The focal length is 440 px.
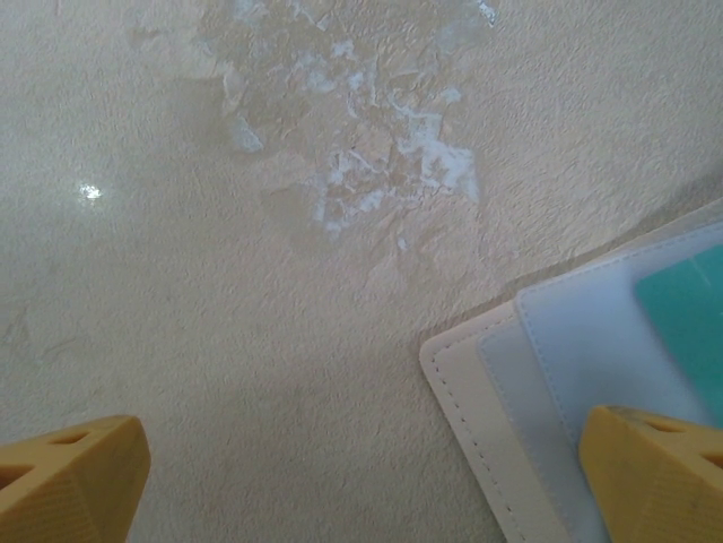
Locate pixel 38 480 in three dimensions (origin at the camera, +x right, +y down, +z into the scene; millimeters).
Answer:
(-48, 32, 66)

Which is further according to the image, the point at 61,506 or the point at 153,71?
the point at 153,71

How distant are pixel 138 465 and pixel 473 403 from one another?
73 mm

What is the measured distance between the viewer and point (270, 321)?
11.1 cm

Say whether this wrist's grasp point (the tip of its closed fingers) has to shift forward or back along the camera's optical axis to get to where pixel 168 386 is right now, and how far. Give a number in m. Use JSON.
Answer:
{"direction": "forward", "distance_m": 0.019}

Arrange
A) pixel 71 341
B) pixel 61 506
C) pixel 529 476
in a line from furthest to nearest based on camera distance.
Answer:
pixel 71 341, pixel 529 476, pixel 61 506

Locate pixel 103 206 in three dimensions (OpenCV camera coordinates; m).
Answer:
(-0.071, -0.017, 0.122)

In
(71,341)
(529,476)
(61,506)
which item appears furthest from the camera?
(71,341)

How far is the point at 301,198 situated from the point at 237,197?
17 mm

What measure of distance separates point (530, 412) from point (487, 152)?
62 mm

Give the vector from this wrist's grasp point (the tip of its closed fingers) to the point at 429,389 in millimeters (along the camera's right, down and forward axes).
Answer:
(16, -6, 9)

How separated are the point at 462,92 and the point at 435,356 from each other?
6.6cm

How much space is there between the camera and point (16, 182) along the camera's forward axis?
0.13 metres

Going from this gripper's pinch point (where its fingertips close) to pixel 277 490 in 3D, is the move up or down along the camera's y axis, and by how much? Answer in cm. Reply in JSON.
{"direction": "down", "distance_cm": 1.9}

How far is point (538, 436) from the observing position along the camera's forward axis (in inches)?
3.77

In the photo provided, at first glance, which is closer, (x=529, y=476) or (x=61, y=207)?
(x=529, y=476)

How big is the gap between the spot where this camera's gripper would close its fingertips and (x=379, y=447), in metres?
0.01

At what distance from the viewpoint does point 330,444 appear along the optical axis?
0.10m

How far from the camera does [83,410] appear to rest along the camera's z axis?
11.5cm

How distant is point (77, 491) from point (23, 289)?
2.96 inches

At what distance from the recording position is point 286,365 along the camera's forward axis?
10.9 centimetres

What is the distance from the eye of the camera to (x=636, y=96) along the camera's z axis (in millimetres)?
105

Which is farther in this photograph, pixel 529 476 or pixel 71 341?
pixel 71 341

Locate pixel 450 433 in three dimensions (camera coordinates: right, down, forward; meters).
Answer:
(0.021, 0.038, 0.101)

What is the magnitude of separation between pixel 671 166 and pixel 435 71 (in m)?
0.06

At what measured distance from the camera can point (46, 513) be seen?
6.6cm

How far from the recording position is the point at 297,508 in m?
0.10
